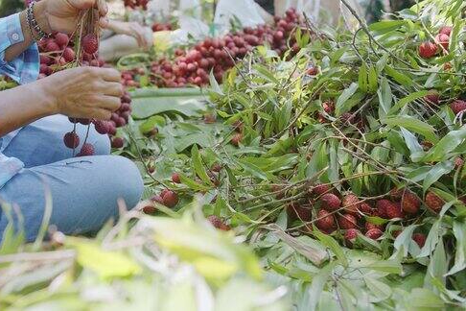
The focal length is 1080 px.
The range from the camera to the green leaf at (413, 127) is 88.0in.
